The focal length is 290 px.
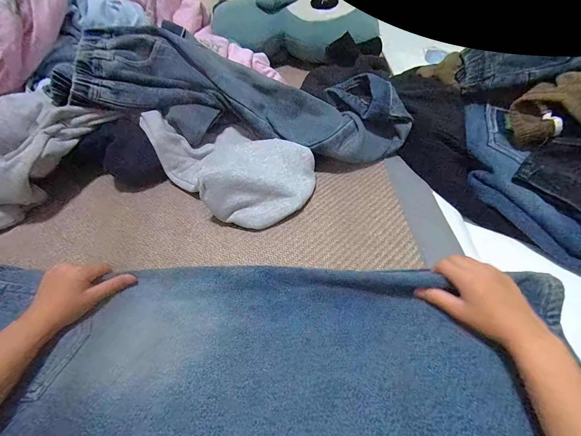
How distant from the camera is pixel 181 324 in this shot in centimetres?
32.2

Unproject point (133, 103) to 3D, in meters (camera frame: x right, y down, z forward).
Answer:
(-0.276, -0.202, 0.507)

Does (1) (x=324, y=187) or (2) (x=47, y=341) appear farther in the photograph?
(1) (x=324, y=187)

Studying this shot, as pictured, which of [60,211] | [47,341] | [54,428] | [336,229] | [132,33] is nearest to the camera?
[54,428]

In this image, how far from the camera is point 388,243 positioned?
15.98 inches

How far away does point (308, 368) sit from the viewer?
29.1 centimetres

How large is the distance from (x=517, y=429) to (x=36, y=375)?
0.447 meters

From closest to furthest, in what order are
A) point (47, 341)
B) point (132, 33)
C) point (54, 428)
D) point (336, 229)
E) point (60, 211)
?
point (54, 428)
point (47, 341)
point (336, 229)
point (60, 211)
point (132, 33)

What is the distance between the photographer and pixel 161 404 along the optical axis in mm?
268

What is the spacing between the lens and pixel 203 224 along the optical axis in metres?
0.446

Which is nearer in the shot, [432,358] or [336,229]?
[432,358]

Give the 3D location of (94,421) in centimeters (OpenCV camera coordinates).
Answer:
(-17.6, 18.3, 26.0)

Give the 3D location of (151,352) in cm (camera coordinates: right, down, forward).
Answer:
(-14.7, 14.2, 30.5)

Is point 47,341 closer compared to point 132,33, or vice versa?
point 47,341

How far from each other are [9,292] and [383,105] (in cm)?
59.8

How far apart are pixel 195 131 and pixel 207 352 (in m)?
0.392

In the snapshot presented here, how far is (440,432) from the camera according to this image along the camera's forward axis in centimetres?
24.6

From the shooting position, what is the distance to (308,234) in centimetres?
42.4

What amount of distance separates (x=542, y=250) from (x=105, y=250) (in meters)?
0.611

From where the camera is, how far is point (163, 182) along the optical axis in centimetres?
51.1

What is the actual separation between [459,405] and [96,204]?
56.4cm

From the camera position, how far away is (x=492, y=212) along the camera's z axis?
43.0 centimetres

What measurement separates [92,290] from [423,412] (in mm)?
368
